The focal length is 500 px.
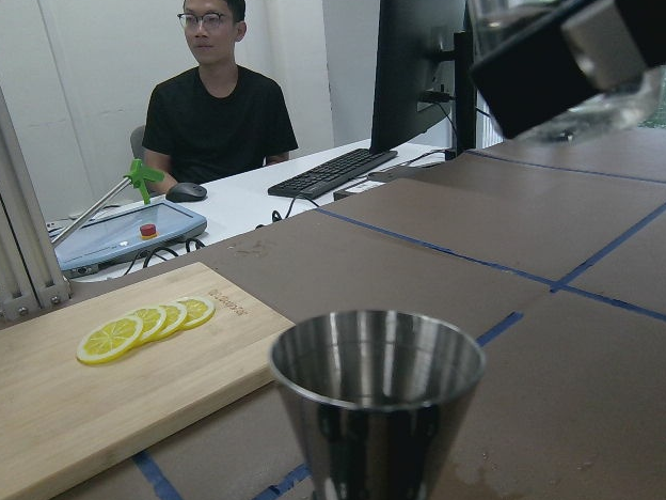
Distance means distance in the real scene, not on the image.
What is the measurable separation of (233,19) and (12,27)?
1.117 metres

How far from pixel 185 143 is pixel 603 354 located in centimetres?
151.8

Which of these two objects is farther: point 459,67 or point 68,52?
point 68,52

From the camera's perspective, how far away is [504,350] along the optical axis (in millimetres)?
409

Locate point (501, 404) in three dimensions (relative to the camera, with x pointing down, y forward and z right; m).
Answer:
(0.110, 0.353, 0.120)

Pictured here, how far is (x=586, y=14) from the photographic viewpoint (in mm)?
95

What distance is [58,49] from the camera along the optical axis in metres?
2.137

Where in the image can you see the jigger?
(378, 403)

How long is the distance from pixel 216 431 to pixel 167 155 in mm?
1481

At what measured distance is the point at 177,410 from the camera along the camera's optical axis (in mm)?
352

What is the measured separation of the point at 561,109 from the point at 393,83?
867 mm

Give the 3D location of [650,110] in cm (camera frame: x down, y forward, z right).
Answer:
(-2.7, 9.6, 6.2)

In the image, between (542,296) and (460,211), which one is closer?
(542,296)

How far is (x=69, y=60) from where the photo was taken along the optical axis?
2.177 metres

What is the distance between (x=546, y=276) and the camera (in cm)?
52.2

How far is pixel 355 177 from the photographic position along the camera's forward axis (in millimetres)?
1310

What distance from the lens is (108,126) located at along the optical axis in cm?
235.0

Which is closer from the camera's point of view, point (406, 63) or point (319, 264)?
point (319, 264)
